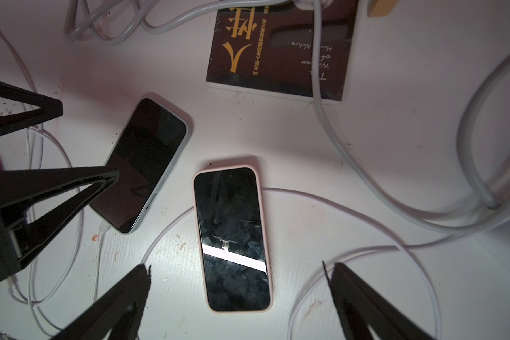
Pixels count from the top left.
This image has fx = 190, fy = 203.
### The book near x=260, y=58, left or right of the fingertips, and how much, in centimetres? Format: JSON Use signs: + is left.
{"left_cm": -2.3}

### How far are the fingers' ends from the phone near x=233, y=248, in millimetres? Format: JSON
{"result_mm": 117}

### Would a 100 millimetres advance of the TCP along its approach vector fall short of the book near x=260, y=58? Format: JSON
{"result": true}

